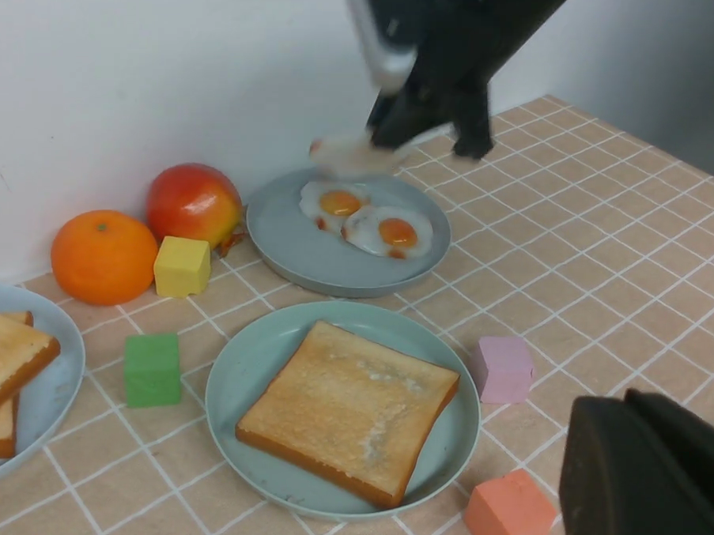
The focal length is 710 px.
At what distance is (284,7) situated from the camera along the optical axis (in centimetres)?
60.1

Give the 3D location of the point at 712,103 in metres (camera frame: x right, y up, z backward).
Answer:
(0.645, 0.298, -1.316)

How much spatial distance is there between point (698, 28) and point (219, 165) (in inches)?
33.67

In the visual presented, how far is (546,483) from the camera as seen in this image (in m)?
0.475

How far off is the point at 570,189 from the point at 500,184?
7.6 centimetres

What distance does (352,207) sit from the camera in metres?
0.683

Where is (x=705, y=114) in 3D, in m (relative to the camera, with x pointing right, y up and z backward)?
(0.639, 0.281, -1.327)

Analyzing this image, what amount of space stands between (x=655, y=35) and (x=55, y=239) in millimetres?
886

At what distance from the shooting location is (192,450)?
1.520ft

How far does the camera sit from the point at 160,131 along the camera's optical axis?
1.925ft

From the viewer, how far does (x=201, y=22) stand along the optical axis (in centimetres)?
55.8

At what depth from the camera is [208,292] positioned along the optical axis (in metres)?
0.584

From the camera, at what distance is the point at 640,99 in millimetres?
1126

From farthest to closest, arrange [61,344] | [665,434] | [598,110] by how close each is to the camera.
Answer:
1. [598,110]
2. [61,344]
3. [665,434]

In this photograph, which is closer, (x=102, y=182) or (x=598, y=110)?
(x=102, y=182)

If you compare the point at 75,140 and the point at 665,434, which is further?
the point at 75,140

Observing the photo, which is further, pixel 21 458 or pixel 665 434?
pixel 21 458

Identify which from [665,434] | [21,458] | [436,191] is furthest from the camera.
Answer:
[436,191]

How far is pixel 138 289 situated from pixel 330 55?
28.0 cm

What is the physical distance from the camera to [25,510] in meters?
0.419

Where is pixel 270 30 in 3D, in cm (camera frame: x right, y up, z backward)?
(-7.3, 20.1, -60.4)

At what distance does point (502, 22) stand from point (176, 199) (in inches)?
11.38

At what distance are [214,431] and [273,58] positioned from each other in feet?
1.088
